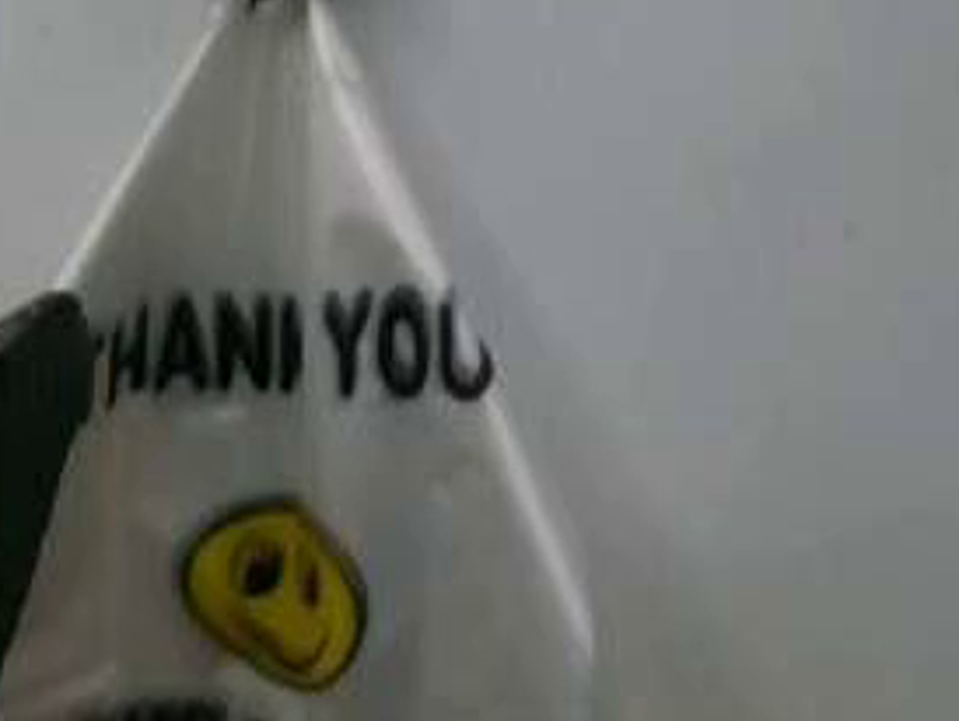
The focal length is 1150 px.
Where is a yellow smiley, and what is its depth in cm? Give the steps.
Location: (267, 582)
Edge pixels: (213, 526), (349, 662)
Size in pixels = sqrt((349 - 213)^2 + (662 - 526)^2) = 192 px
Actual size: about 8.7 cm
Distance from the camera = focal length * actual size / size in pixels = 1150 * 8.7 / 192 = 52.1 cm
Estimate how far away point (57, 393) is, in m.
0.115
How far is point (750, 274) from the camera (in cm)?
47.4
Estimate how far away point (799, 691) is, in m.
0.477
